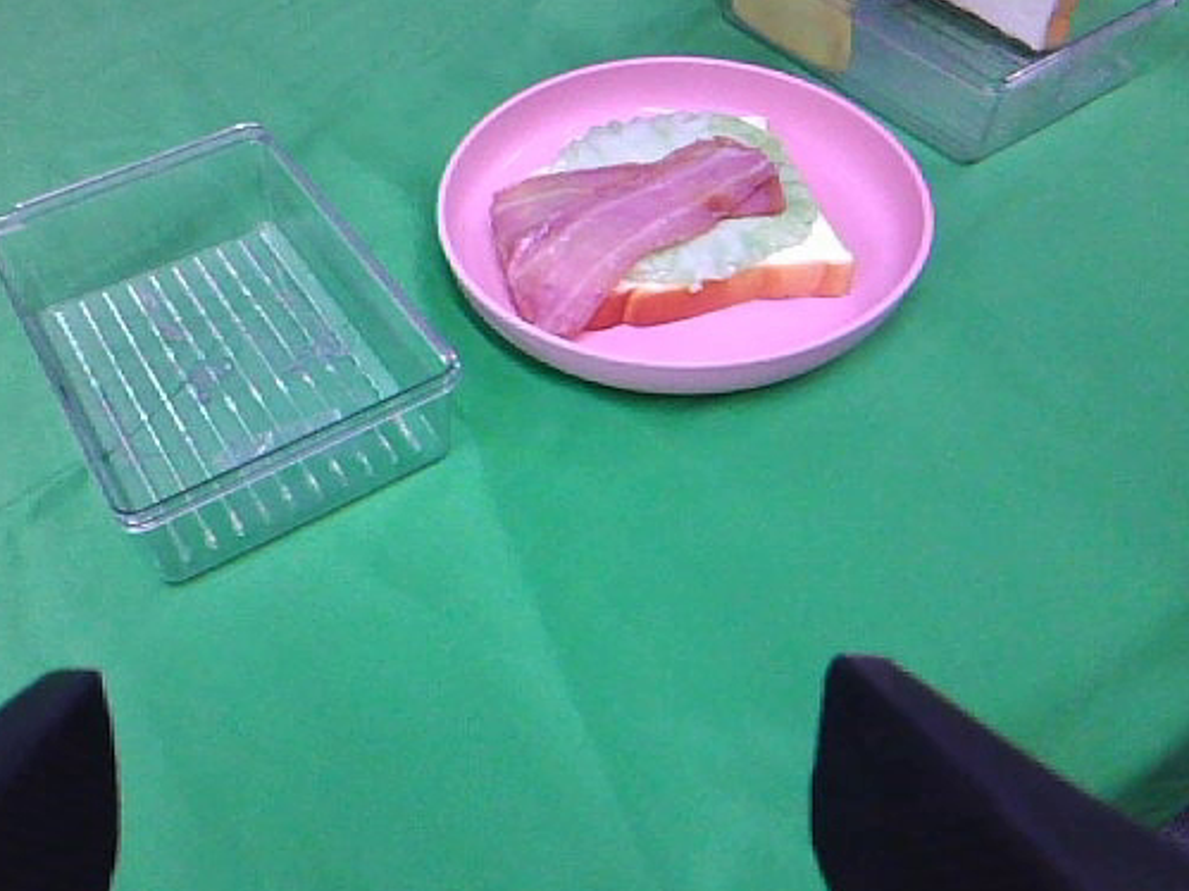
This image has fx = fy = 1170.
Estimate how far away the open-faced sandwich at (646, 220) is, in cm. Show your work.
Physical size ≈ 13.9 cm
Endpoints: (495, 244), (811, 195)
Size in pixels = √((811 − 495)² + (244 − 195)²) = 320 px
Depth = focal length × physical size / size in pixels = 1170 × 13.9 / 320 = 50.8 cm
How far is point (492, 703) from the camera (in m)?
0.392
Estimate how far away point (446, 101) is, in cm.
62.2
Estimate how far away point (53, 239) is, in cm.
51.5
